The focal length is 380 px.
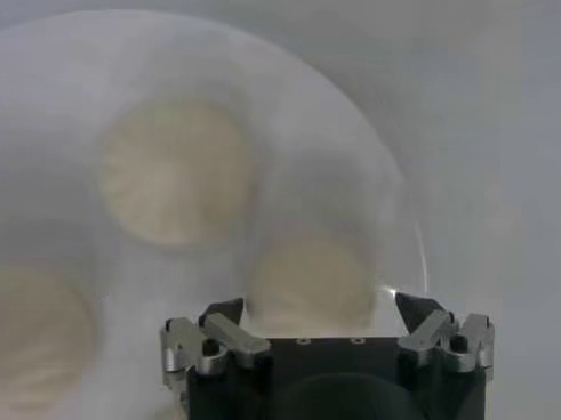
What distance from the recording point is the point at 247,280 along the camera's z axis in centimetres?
22.8

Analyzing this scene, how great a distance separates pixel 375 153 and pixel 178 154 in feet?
0.383

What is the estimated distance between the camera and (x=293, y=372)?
0.141 meters

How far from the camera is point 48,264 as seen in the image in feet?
0.658

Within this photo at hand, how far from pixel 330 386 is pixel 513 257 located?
0.754 feet

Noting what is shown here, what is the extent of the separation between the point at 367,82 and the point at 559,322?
10.18 inches

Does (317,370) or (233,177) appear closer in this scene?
(317,370)

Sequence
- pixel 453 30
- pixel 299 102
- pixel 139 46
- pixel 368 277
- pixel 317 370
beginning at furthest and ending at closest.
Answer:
pixel 453 30, pixel 368 277, pixel 299 102, pixel 139 46, pixel 317 370

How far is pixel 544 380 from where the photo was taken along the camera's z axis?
0.297 metres

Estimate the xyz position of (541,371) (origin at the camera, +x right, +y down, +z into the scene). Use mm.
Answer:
(218, 135, 296)

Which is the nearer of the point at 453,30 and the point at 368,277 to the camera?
the point at 368,277

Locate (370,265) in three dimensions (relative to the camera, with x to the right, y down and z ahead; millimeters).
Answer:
(59, 36, 243)

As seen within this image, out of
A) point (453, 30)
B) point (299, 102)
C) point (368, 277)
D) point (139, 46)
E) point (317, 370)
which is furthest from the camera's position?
point (453, 30)

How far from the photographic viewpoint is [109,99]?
200 millimetres

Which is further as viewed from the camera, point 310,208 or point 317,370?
point 310,208

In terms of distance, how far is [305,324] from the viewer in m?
0.249

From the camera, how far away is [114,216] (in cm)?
20.8

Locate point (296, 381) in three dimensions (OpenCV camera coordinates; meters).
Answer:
(0.006, 0.063, 0.136)

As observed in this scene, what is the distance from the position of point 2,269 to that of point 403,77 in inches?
10.40

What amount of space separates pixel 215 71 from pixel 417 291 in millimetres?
186

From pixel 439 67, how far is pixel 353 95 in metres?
0.074

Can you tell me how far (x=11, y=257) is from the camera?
7.71 inches

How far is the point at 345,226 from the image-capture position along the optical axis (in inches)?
9.39
